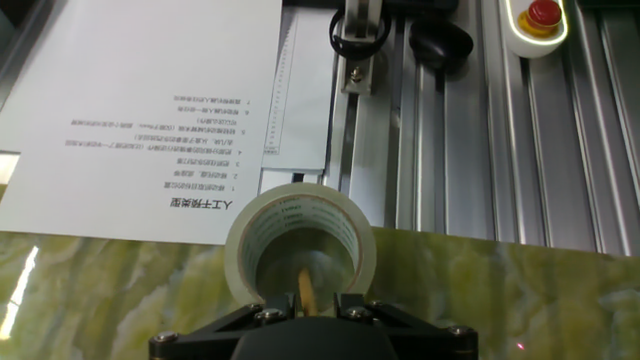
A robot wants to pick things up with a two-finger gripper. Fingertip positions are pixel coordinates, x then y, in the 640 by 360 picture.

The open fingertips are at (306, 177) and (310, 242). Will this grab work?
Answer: Yes

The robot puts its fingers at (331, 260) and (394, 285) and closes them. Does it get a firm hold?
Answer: Yes

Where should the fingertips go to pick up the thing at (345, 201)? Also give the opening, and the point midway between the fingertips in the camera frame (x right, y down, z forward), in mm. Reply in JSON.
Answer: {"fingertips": [[304, 178], [310, 241]], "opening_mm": 50, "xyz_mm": [-12, 24, 333]}

